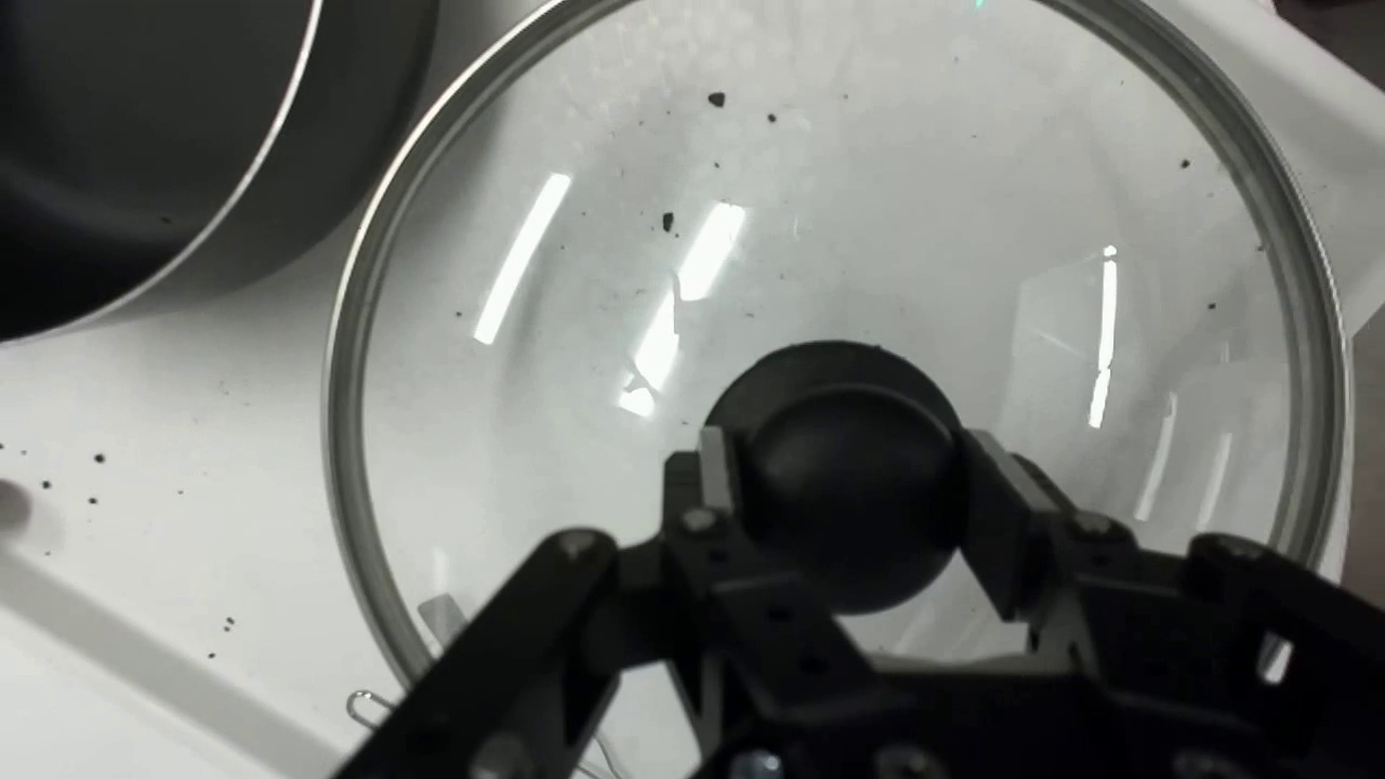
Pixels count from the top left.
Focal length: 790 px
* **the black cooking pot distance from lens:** 30.8 cm
